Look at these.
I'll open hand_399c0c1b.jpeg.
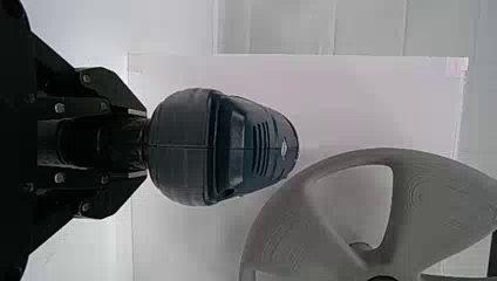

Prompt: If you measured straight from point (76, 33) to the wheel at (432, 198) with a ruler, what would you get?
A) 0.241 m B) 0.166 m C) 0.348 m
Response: C)

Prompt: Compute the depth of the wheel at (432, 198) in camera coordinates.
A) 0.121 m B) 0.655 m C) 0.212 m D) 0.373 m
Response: C)

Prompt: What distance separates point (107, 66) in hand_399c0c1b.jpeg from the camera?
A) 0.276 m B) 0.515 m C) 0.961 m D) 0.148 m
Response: A)

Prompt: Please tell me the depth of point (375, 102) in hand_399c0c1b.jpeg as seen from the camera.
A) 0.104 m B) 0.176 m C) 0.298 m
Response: C)

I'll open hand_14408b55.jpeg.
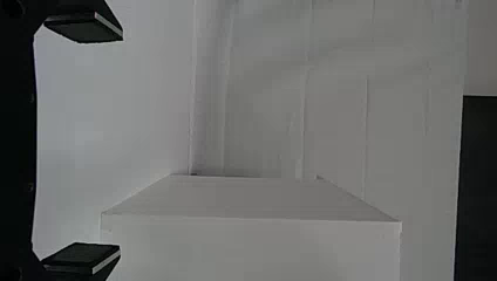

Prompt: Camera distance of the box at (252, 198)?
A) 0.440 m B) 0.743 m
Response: A)

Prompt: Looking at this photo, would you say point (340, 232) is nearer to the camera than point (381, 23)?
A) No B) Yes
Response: B)

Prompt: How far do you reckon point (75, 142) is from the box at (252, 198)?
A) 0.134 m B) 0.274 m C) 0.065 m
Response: B)

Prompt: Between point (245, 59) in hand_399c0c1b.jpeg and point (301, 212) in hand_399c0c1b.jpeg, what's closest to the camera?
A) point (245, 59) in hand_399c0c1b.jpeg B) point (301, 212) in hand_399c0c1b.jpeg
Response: B)

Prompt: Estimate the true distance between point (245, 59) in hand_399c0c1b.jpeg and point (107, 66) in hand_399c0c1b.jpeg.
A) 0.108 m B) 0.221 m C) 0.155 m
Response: C)

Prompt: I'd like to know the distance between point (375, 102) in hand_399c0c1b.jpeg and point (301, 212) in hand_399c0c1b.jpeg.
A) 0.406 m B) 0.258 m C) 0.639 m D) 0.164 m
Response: D)

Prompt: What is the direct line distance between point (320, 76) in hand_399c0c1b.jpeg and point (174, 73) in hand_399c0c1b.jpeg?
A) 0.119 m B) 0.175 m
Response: B)

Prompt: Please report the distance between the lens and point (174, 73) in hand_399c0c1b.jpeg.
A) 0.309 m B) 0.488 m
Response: A)

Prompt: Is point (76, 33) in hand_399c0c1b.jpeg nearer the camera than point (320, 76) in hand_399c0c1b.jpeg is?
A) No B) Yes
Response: B)

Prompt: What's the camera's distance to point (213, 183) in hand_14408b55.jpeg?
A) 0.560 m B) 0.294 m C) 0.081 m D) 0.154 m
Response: A)

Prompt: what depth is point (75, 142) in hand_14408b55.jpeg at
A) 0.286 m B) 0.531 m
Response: A)

